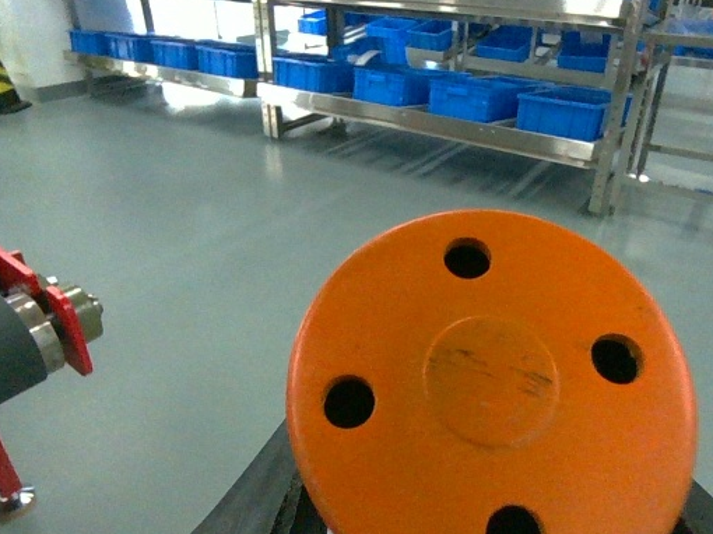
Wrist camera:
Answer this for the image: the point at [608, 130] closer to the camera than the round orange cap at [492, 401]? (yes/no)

no

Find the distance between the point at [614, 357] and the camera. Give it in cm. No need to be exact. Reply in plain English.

The z-distance from the camera to the point at [614, 357] is 7 centimeters.

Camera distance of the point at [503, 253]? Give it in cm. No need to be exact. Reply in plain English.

The range from the camera to the point at [503, 253] is 7 centimeters.

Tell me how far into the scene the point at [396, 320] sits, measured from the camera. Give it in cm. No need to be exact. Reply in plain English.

In camera coordinates, the point at [396, 320] has a depth of 7 centimeters.

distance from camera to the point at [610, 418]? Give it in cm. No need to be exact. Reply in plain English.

Looking through the camera, the point at [610, 418] is about 6 centimeters away.

